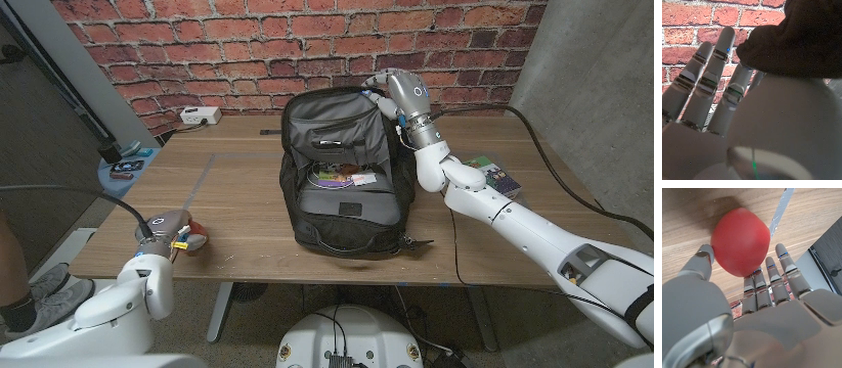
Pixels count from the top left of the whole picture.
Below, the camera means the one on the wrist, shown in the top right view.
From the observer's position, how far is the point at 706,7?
0.44 m

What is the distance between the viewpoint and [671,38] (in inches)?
17.71

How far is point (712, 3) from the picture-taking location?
1.444ft

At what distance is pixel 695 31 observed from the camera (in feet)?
1.55

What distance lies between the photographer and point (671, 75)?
52.7cm

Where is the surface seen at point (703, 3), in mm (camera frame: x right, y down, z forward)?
(-139, -228, 429)

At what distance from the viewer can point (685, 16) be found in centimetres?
42.8

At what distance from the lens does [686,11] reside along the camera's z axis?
0.42 m

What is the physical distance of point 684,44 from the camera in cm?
48.5

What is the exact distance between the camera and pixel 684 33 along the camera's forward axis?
0.46 metres
